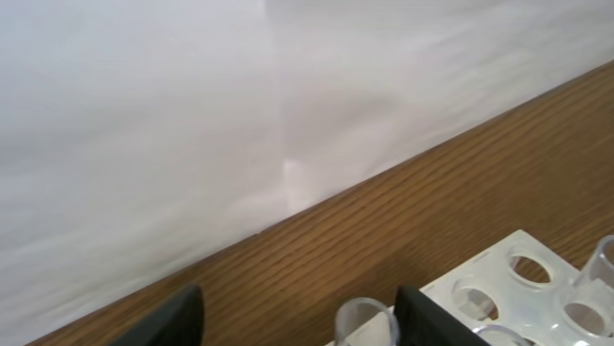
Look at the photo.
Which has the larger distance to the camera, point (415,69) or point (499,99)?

Point (499,99).

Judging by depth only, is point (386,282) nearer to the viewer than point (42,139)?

No

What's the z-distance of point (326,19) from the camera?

Looks like 22.3 cm.

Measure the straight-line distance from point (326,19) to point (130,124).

About 13.6 cm.

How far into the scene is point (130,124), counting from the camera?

I'd estimate 19.3 cm.

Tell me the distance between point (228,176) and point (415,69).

Around 17.5 cm.

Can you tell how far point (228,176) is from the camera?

About 24.6 cm.

